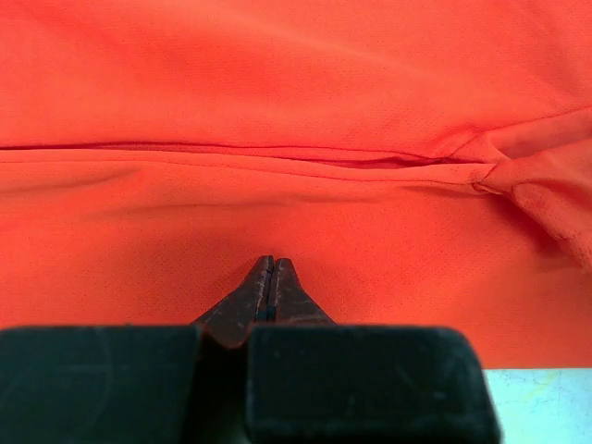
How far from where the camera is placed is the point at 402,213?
159 mm

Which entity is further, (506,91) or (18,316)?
(506,91)

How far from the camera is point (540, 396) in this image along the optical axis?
16.5cm

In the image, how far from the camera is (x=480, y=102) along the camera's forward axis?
162 millimetres

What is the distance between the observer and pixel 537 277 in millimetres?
161

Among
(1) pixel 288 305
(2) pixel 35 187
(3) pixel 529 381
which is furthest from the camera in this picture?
(3) pixel 529 381

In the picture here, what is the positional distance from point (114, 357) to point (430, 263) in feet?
0.48

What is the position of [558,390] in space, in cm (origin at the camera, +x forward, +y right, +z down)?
(16.6, 12.4, 7.6)

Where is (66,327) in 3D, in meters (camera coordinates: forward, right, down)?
(0.036, -0.022, 0.010)

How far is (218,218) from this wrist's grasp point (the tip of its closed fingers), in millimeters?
31

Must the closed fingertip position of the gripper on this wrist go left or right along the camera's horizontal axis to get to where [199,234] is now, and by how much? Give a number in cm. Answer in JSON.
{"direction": "left", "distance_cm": 3.2}

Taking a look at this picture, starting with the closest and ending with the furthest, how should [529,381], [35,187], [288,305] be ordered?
[288,305], [35,187], [529,381]

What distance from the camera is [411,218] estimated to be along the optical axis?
0.16m

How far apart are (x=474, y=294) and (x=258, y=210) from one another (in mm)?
101

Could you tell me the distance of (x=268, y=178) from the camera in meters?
0.15

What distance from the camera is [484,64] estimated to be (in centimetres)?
16.7

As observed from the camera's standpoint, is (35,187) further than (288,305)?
Yes

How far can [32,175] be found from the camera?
14.1 cm

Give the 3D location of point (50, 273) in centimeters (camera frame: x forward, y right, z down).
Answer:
(14.8, -9.8, 2.0)

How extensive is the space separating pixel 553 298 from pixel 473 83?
104 millimetres

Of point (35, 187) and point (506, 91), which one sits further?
point (506, 91)

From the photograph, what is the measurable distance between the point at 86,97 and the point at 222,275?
9.2 centimetres

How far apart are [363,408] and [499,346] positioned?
16.0cm

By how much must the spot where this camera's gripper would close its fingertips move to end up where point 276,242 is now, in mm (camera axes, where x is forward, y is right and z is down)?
(3, 0, -10)

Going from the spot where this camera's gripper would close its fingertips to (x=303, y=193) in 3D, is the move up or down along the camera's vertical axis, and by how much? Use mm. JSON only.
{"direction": "up", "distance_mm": 30}

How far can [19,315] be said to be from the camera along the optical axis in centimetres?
14.4

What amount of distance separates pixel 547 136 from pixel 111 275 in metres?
0.20
